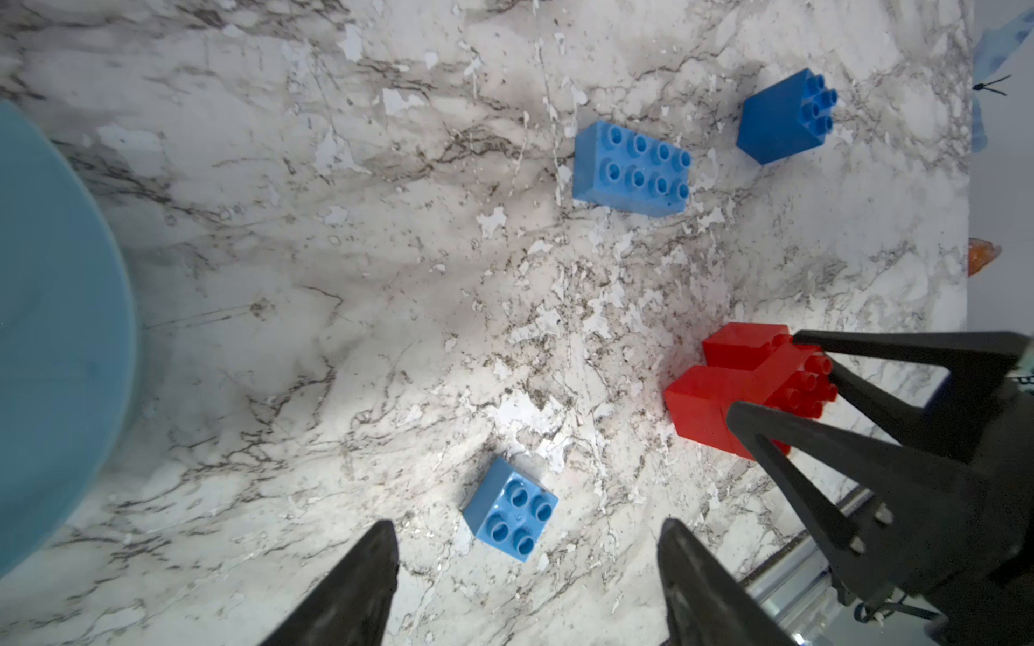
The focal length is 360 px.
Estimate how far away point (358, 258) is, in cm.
15.3
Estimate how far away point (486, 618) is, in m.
0.192
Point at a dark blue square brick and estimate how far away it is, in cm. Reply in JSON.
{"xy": [508, 514], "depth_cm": 17.1}
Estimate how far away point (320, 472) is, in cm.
15.2
